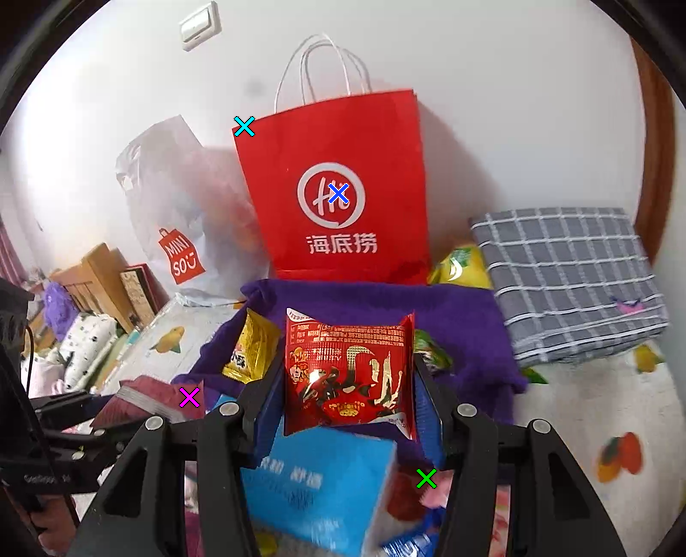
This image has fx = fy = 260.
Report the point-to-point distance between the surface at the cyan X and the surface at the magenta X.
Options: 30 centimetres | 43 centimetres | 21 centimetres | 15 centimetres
30 centimetres
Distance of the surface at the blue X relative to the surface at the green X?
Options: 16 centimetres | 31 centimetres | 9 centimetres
31 centimetres
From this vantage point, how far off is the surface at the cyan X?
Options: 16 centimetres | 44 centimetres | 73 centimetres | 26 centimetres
26 centimetres
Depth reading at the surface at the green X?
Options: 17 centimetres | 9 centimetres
17 centimetres
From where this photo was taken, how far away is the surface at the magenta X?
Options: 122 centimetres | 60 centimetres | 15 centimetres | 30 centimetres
15 centimetres
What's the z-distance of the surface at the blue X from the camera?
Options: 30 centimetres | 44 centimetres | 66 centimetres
30 centimetres
